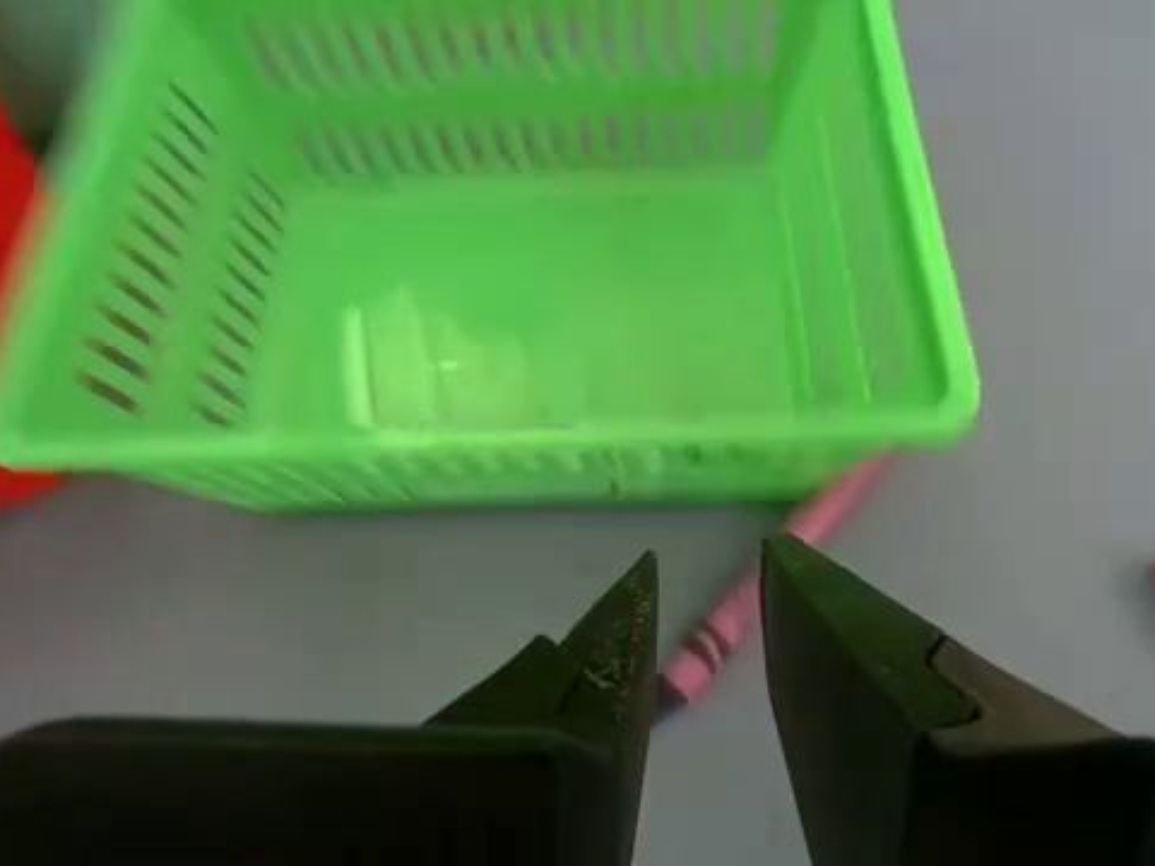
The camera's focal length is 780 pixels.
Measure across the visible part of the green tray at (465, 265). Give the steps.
Actual size: about 15.4 cm
Opposite edges: (25, 254), (946, 254)
Size in the image = 946 - 25 = 921 px
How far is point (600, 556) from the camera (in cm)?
16.5
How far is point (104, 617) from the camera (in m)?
0.164
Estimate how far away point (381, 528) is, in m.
0.169
